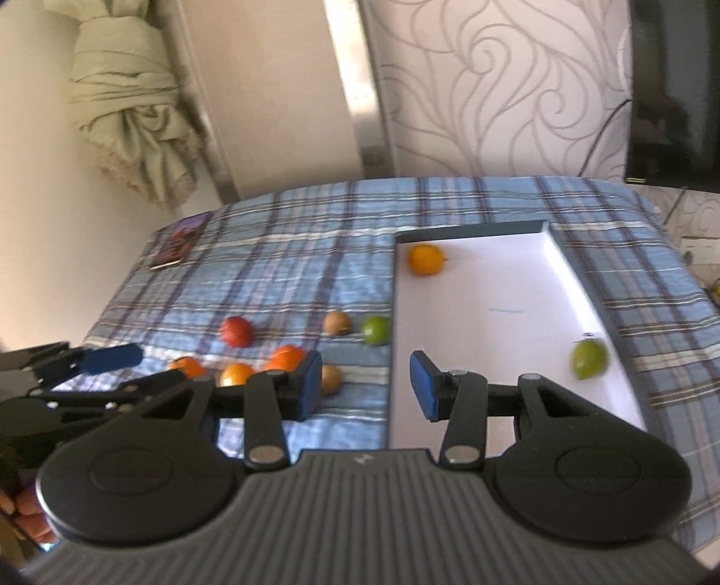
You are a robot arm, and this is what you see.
Length of the straight line joining the spot at (481, 303) and the spot at (191, 161) in cm?
62.1
In the actual world, the spot at (285, 235) is how far from the spot at (182, 48) in cm?
45.7
Distance of the spot at (257, 322) from the lens in cm?
34.4
Which one is deeper in the image, the spot at (134, 376) or the spot at (182, 48)?
spot at (182, 48)
Out of the spot at (303, 35) and the spot at (481, 303), which one is the farther away?
spot at (303, 35)
Looking at this photo, what's the depth of the spot at (285, 235) in cm?
47.6
What depth would a depth sensor at the camera report for the spot at (191, 161) in cm?
60.3
Can you measure the spot at (303, 35) to the spot at (134, 376) in cm?
56.8
